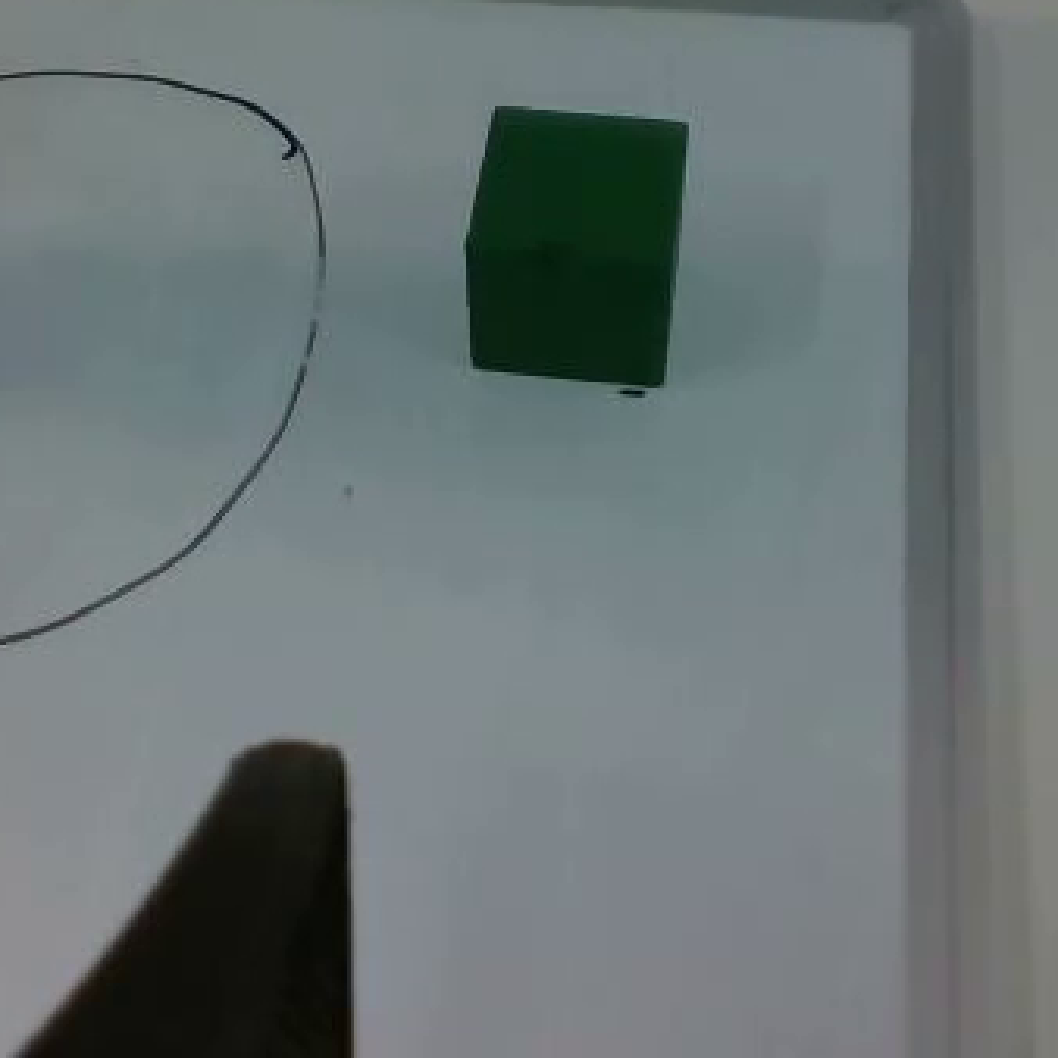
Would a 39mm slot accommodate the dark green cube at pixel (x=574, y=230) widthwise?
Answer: Nope.
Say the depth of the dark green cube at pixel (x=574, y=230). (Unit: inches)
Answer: 17.9
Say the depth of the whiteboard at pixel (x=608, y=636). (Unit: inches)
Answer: 17.2
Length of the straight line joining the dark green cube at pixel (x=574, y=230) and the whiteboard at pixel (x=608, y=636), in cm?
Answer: 9.6
